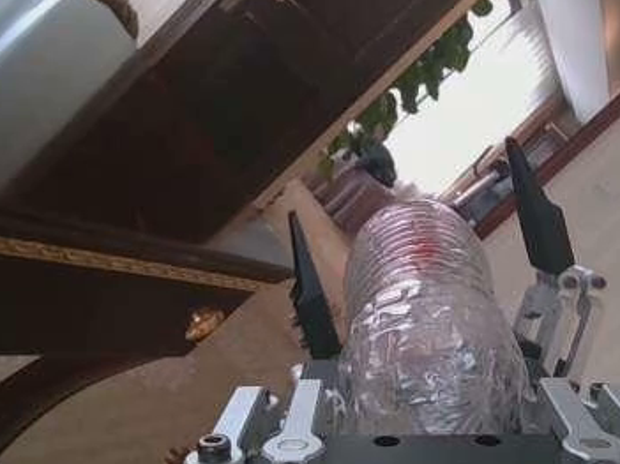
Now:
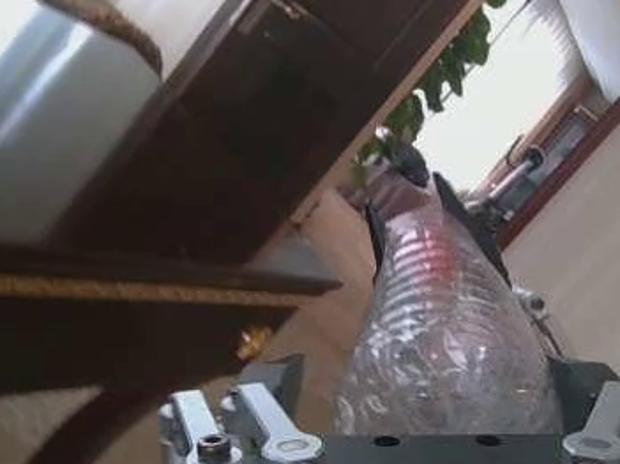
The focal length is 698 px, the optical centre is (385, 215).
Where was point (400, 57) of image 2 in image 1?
[382, 52]
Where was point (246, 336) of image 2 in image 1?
[196, 317]
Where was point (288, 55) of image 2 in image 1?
[268, 38]
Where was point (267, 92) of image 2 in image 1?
[242, 73]
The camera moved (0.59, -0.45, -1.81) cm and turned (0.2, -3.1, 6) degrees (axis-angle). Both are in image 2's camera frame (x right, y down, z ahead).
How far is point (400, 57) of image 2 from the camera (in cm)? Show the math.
In image 1: (382, 52)
Lens distortion: small
Corrected for the turn = (382, 52) rotated by (-0.2, 3.1, -6) degrees = (403, 54)
Shift in x = 403 − 400 = 3 px, too small to triangulate
Estimated depth ≈ 275.8 cm
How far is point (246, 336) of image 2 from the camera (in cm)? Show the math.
In image 1: (196, 317)
Lens distortion: small
Corrected for the turn = (196, 317) rotated by (-0.2, 3.1, -6) degrees = (247, 335)
Shift in x = 247 − 246 = 1 px, too small to triangulate
Estimated depth ≈ 68.5 cm
